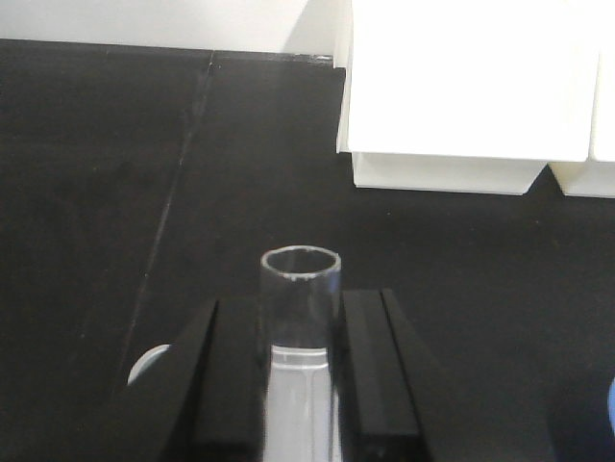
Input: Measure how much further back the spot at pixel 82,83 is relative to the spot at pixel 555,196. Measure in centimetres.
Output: 8.9
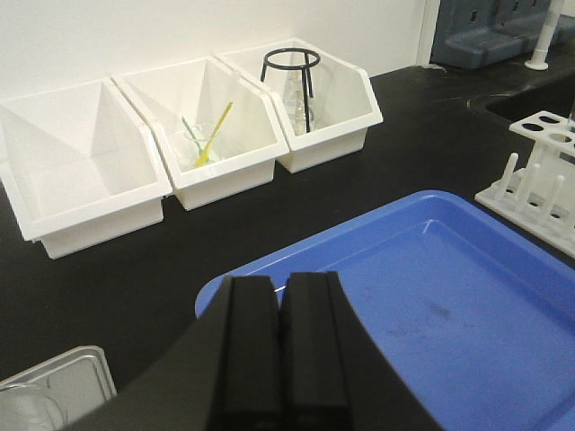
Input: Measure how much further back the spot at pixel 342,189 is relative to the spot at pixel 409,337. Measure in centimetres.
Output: 19.2
